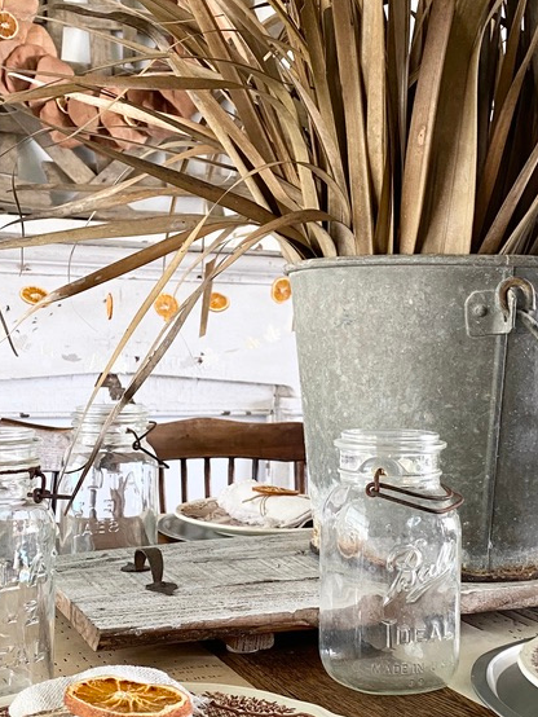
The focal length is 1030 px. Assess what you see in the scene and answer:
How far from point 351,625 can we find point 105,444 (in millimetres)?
348

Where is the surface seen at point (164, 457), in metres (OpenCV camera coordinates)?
(-0.16, 0.16, 1.62)

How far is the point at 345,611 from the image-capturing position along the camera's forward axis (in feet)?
2.15

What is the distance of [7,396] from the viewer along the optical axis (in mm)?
2193

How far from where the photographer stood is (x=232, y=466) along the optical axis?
167cm

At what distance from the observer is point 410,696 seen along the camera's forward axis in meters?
0.64

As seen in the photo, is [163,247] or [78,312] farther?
[78,312]

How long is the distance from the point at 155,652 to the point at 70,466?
25 cm

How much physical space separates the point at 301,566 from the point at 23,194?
4.75ft

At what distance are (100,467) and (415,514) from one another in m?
0.39

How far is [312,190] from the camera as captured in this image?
86cm

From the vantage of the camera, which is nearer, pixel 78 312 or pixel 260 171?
pixel 260 171

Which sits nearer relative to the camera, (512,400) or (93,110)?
(512,400)

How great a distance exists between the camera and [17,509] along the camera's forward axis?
619mm

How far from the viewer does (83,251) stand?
88.3 inches

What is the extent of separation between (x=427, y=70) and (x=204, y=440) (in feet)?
2.96

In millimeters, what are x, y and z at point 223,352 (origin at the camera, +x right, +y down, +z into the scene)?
(-106, -12, 2376)

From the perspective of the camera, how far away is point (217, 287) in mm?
2372

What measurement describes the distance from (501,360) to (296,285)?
0.60 feet

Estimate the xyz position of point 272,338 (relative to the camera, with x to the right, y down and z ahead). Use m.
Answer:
(0.01, -0.05, 2.43)

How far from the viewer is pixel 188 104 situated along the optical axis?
84.3 inches
